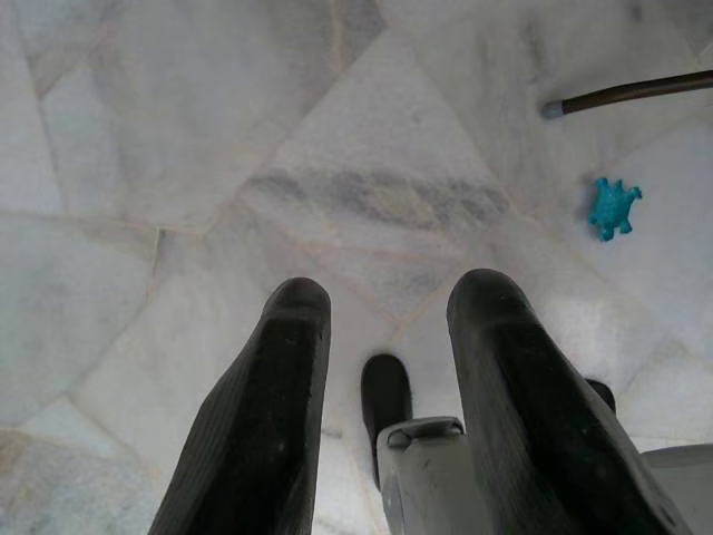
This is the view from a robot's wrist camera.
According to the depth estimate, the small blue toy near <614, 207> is 0.656 m from the camera.
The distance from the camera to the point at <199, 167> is 0.673 m.
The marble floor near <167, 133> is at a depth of 0.677 m.
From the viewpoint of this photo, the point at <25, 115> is 0.679 m away.
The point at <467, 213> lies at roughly 0.672 m from the camera.
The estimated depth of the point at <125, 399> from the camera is 0.652 m.
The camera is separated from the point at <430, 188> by 0.674 m.
